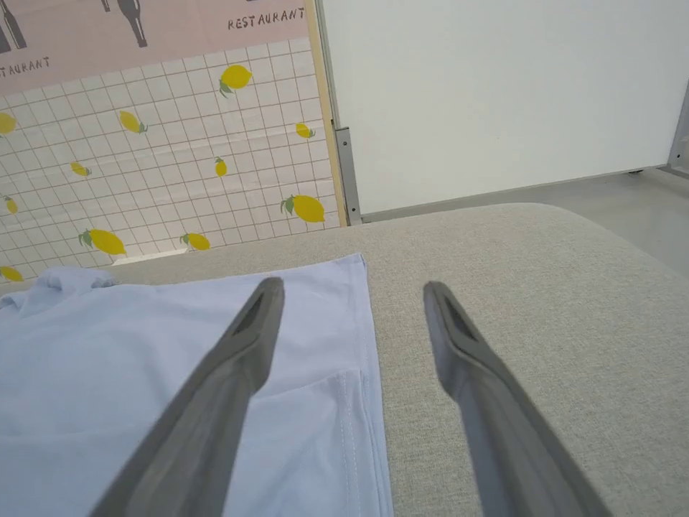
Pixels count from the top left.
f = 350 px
Query: Estimate depth: the spot at pixel [203, 57]. (in inches)
Result: Looks like 31.7 inches.
Query: What's the depth of the spot at pixel [23, 223] in this frame? (in inches)
Result: 37.8 inches or so.
Query: Tell me how far into the scene the spot at pixel [43, 408] sits, measured from the camera. (in inches)
Result: Somewhere near 10.9 inches.
Query: Work out whether the spot at pixel [142, 313] or the spot at pixel [528, 62] is the more distant one.
Result: The spot at pixel [528, 62] lies farther out.
Query: How far into the scene is the spot at pixel [519, 218], counting from the camera? (in inches)
Result: Depth: 18.5 inches.
Query: Depth to the spot at pixel [516, 266], please. (in inches)
Result: Somewhere near 14.6 inches.
Query: How far are the spot at pixel [142, 313] and the spot at pixel [23, 223] from each other? (in inches)
Result: Estimated: 36.3 inches.
